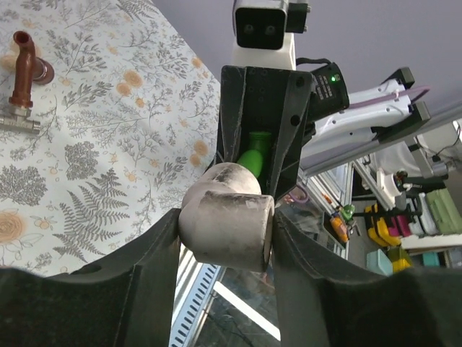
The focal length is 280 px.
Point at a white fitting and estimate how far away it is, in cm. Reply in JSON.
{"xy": [225, 222], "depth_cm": 11.2}
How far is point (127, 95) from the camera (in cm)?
55.2
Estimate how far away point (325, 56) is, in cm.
71.1
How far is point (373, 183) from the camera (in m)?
1.368
